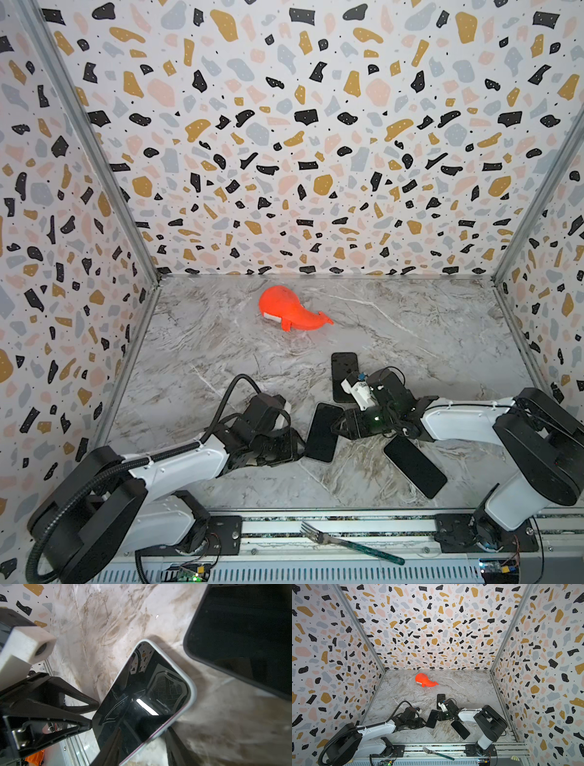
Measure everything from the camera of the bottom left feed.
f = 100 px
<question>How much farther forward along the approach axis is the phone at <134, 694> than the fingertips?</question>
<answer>About 2.8 cm</answer>
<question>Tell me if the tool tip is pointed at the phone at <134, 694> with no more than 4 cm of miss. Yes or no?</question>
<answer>Yes</answer>
